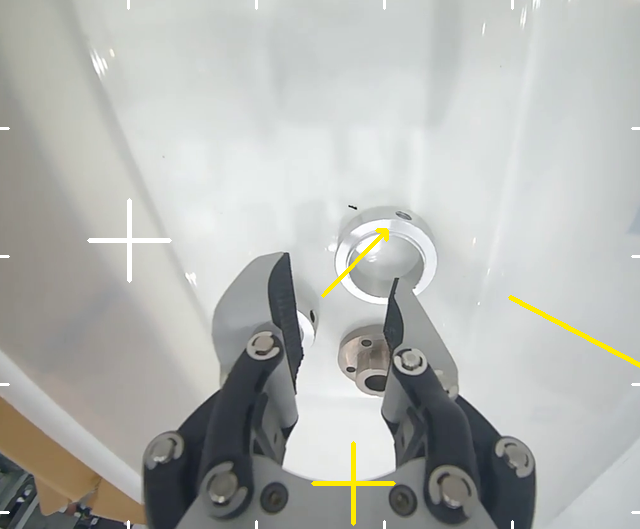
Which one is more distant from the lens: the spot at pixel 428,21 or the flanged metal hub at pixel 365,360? flanged metal hub at pixel 365,360
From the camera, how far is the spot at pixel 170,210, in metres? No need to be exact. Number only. 0.17
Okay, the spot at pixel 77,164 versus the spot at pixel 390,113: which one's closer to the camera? spot at pixel 390,113
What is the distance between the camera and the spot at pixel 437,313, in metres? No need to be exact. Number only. 0.18
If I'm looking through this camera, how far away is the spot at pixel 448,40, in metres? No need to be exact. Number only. 0.11
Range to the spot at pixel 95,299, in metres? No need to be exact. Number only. 0.19
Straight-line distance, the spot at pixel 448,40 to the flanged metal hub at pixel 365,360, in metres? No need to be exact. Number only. 0.16
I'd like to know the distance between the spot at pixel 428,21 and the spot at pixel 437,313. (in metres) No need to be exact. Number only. 0.14
